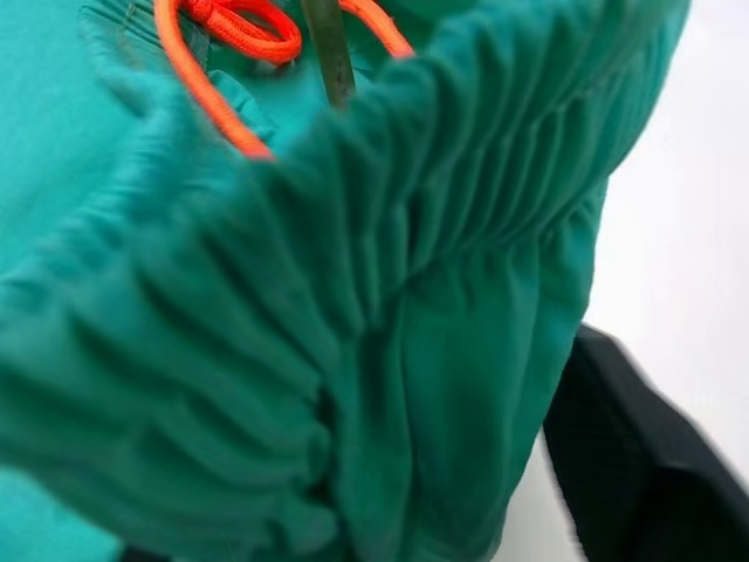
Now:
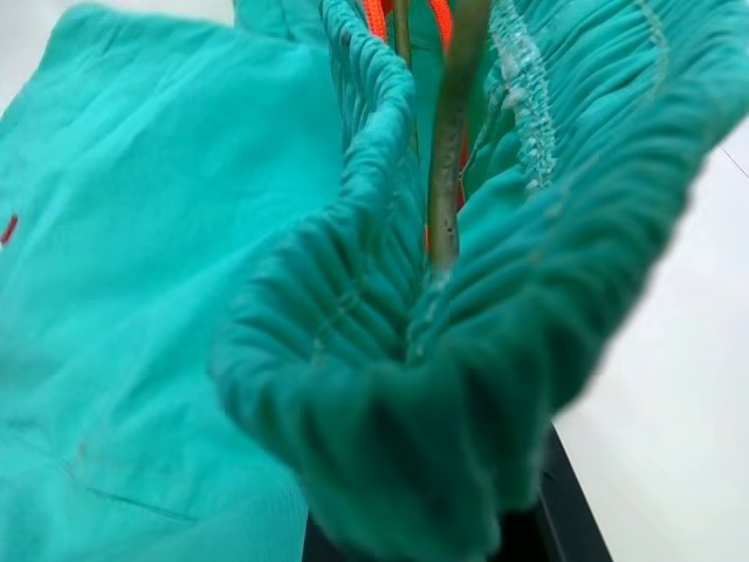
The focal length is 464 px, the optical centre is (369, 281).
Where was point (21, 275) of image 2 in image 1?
out of view
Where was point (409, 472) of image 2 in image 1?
moved
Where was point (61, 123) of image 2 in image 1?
out of view
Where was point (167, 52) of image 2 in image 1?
out of view
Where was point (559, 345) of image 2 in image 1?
on the gripper
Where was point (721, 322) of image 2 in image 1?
out of view
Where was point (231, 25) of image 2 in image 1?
out of view
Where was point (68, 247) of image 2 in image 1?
out of view
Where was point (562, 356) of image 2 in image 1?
on the gripper
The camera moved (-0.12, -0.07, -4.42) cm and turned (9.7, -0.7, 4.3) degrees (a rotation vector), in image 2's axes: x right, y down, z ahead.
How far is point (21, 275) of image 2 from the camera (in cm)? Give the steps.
Match in image 1: out of view, so can't triangulate
Estimated depth ≈ 17.1 cm
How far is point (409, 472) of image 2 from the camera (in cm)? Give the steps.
Match in image 1: it moved, so can't triangulate
Estimated depth ≈ 6.4 cm
